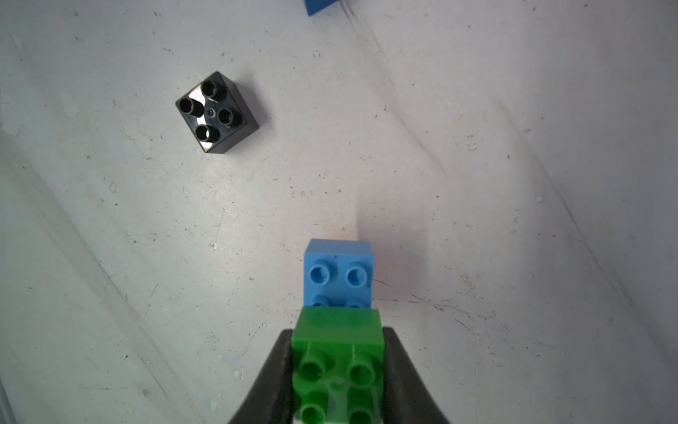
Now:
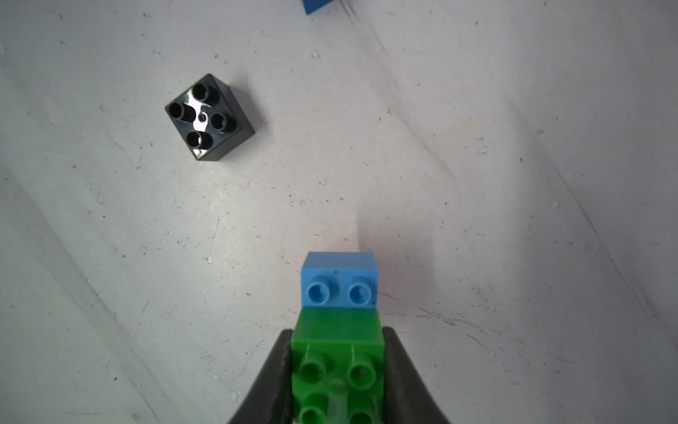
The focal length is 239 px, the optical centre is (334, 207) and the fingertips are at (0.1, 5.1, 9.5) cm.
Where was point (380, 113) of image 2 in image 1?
[377, 110]
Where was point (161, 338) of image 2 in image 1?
[169, 319]
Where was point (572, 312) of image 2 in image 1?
[554, 300]
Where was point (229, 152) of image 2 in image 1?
[234, 145]
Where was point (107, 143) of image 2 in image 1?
[120, 135]
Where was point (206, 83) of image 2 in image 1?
[214, 80]
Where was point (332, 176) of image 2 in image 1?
[331, 169]
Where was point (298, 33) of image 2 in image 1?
[301, 33]
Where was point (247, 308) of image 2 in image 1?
[250, 292]
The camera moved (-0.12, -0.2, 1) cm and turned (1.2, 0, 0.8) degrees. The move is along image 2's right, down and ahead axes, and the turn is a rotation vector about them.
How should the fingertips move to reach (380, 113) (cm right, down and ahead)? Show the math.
In image 1: (377, 110)
Lens distortion: small
Corrected for the turn = (377, 110) rotated by (-1.2, 0, -0.8) degrees = (375, 115)
Parallax in x = 375 - 380 = -5 px, too small to triangulate
Depth by eye: about 14.1 cm
Right of the camera: about 2.7 cm
Down from the camera: about -5.2 cm
Offset = (right, down, depth) - fingertips = (2.7, -5.2, 14.1) - (0.1, 5.1, 9.5) = (2.6, -10.3, 4.6) cm
Is that point where the fingertips would close? no
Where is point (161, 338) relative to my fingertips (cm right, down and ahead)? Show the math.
In image 1: (169, 319)
Lens distortion: small, but non-square pixels can throw off triangulation
Depth by eye: about 17.1 cm
Right of the camera: about -12.5 cm
Down from the camera: about 8.8 cm
Offset = (right, down, depth) - fingertips = (-12.5, 8.8, 17.1) - (0.1, 5.1, 9.5) = (-12.6, 3.7, 7.6) cm
Is that point where the fingertips would close? no
